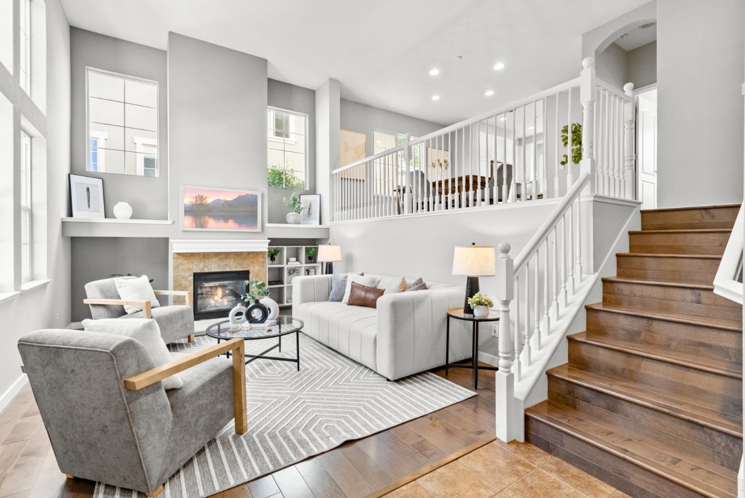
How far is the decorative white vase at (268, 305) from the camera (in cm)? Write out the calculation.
Edge pixels: (266, 296), (274, 320)
Actual span ≈ 24.0 cm
Apparent span = √((274 - 266)² + (320 - 296)²) = 25 px
Focal length ≈ 360 px
Distance = focal length · actual span / apparent span = 360 · 24.0 / 25 = 345.6 cm
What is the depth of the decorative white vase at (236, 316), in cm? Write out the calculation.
Edge pixels: (237, 303), (237, 326)
Actual span ≈ 21.5 cm
Apparent span = 326 - 303 = 23 px
Distance = focal length · actual span / apparent span = 360 · 21.5 / 23 = 336.5 cm
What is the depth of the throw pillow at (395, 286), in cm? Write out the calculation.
Edge pixels: (384, 288), (407, 285)
Actual span ≈ 23.9 cm
Apparent span = √((407 - 384)² + (288 - 285)²) = 23 px
Distance = focal length · actual span / apparent span = 360 · 23.9 / 23 = 374.1 cm
